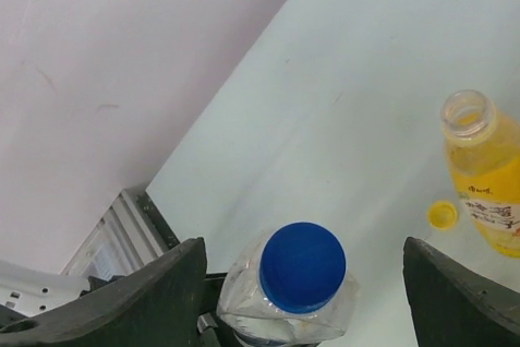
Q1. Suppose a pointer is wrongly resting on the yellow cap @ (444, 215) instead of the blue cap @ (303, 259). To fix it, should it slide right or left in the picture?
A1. left

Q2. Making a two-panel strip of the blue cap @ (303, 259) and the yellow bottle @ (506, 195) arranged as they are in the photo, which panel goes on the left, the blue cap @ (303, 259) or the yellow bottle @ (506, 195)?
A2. the blue cap

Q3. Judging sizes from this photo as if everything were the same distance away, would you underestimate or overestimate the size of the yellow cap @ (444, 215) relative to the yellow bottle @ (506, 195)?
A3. underestimate

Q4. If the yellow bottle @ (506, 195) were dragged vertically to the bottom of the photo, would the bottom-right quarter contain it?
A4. yes

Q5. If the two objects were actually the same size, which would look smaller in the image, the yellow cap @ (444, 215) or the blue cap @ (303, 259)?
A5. the yellow cap

